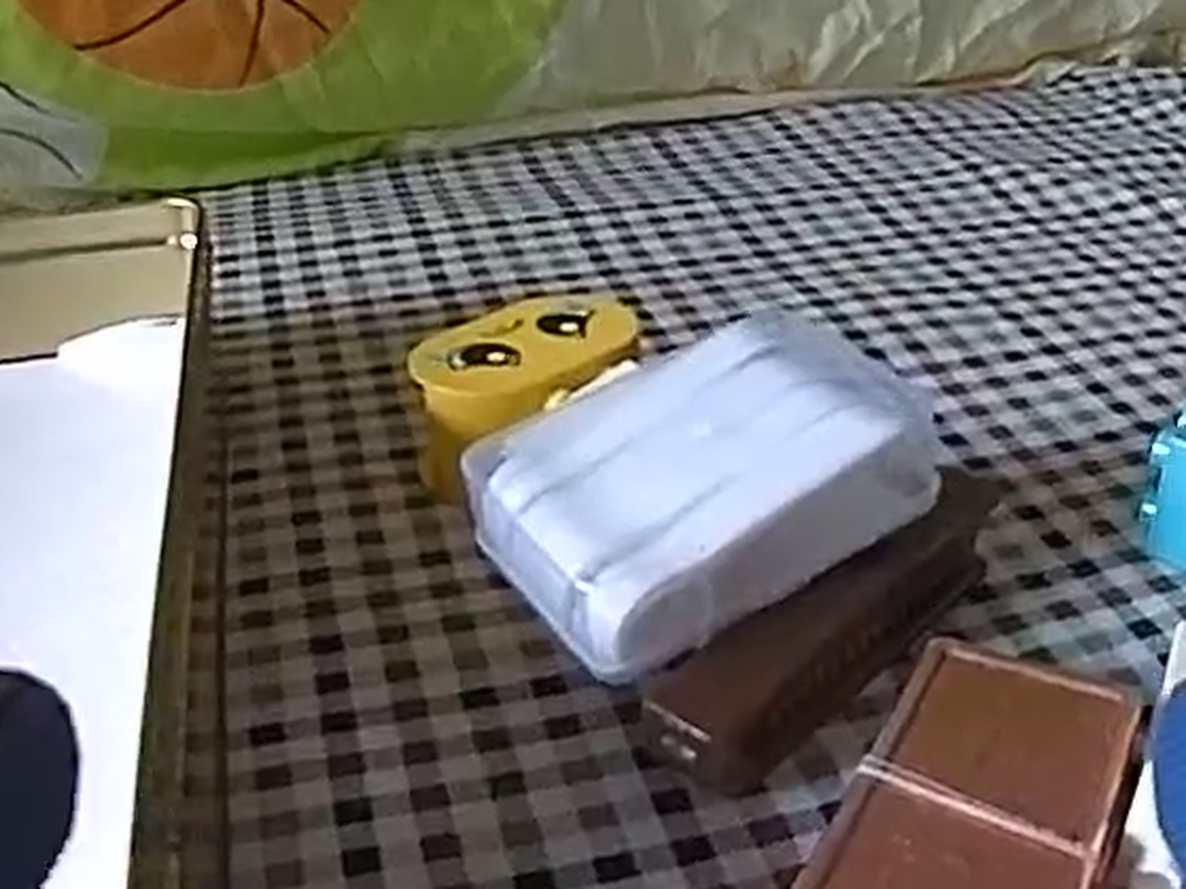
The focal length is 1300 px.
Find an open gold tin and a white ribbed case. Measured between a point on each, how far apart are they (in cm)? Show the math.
Open gold tin: at (172, 559), depth ≈ 20.4 cm
White ribbed case: at (703, 495), depth ≈ 22.7 cm
Offset across the image ≈ 8.9 cm
Depth offset = 22.7 − 20.4 = 2.3 cm
Straight-line distance = √(offset across the image² + depth offset²) = √(8.9² + 2.3²) = 9.2 cm
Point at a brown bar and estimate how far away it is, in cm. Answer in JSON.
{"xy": [820, 665], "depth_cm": 22.3}
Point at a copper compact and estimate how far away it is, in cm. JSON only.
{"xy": [968, 834], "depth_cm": 18.6}
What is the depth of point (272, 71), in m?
0.478
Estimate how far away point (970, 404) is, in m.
0.347
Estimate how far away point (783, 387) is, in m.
0.246
